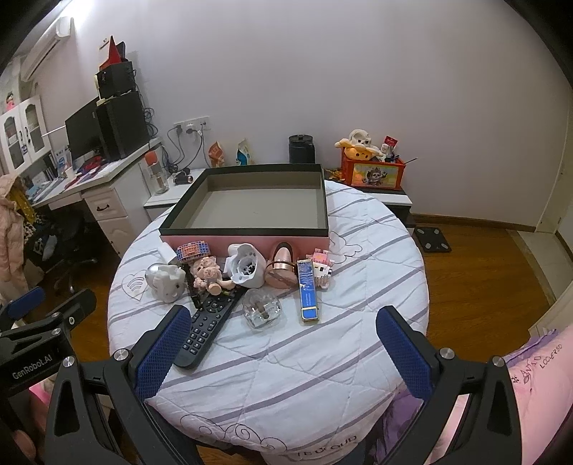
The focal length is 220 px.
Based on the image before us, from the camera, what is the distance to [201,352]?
0.228 metres

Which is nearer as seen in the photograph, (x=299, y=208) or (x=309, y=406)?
(x=309, y=406)

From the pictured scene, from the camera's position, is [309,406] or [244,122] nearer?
[309,406]

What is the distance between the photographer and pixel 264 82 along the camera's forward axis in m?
0.957

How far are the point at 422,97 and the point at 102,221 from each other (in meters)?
2.003

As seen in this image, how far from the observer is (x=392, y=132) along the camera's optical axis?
42.32 inches

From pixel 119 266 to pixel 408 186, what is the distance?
158.5cm

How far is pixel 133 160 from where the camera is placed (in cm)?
95.0

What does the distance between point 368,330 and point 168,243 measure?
344mm

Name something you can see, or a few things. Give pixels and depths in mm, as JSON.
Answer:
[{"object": "red toy box", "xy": [372, 171], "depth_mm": 1031}, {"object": "doll", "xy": [210, 273], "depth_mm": 272}, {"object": "black remote", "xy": [210, 327], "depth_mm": 251}]

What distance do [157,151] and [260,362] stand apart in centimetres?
142.1

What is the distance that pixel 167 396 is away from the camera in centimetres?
19.1

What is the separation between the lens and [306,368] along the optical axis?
21.8 centimetres

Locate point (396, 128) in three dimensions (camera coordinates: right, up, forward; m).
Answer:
(0.675, 0.692, 1.053)

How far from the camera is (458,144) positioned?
1014 mm

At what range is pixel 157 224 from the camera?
1.449 feet

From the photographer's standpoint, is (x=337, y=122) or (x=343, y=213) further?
(x=337, y=122)

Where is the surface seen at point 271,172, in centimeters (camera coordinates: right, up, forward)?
(-2.5, 16.8, 49.2)
